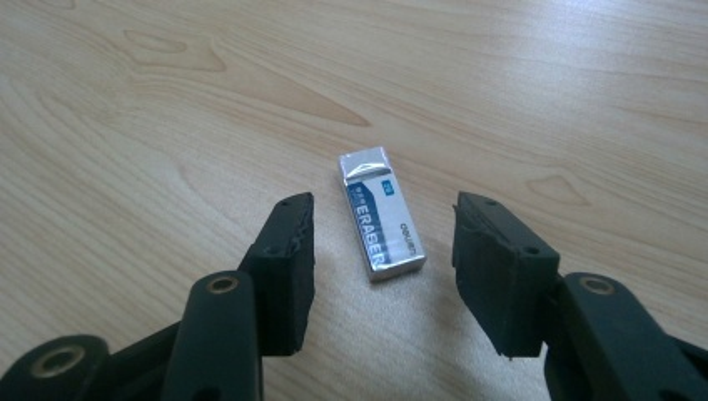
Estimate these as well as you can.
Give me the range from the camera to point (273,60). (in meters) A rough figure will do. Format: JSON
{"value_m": 0.16}

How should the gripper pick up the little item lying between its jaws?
Squeeze gently across its narrow sides.

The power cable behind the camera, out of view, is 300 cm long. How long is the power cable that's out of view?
The power cable is 300 cm long.

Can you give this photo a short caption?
A robot gripper reaches for a small item on a wood-grain tabletop.

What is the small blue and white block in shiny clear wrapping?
It is a wrapped eraser.

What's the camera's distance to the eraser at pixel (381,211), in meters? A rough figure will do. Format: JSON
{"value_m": 0.12}

